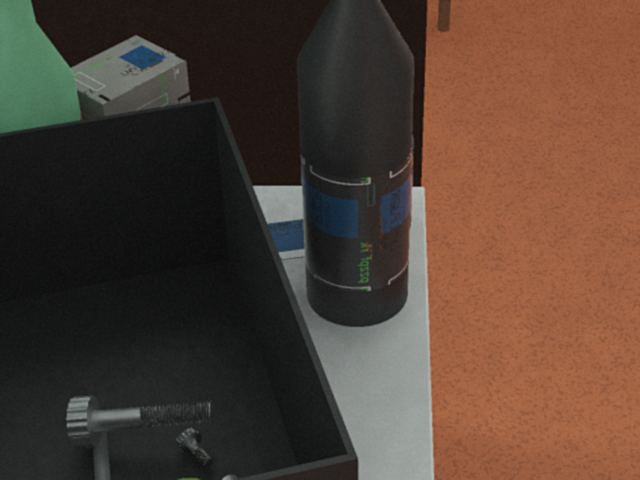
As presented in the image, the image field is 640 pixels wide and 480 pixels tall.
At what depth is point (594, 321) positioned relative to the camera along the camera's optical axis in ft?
6.869

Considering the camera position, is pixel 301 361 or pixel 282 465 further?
pixel 282 465

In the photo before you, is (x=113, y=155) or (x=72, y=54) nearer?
(x=113, y=155)

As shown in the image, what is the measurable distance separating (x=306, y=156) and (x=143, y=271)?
218mm

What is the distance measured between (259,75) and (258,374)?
61.7 cm

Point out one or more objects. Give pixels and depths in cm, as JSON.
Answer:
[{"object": "bolt", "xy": [192, 444], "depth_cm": 92.3}]

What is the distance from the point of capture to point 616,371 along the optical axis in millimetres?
2001

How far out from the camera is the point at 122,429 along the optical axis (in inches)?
36.14

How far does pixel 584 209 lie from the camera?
7.653 ft

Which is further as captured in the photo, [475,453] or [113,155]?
[475,453]

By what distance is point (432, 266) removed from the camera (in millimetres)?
2215

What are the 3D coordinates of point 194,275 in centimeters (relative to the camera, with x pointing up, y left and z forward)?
(-3.1, 11.1, 109.4)

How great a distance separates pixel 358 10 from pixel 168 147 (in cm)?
22.3

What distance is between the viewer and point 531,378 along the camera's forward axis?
78.49 inches

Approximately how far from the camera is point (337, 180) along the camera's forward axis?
948mm

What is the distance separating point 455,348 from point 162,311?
1.063 metres

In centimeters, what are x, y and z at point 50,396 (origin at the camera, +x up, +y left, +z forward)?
(-12.4, 21.4, 98.4)

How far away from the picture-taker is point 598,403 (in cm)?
194.8
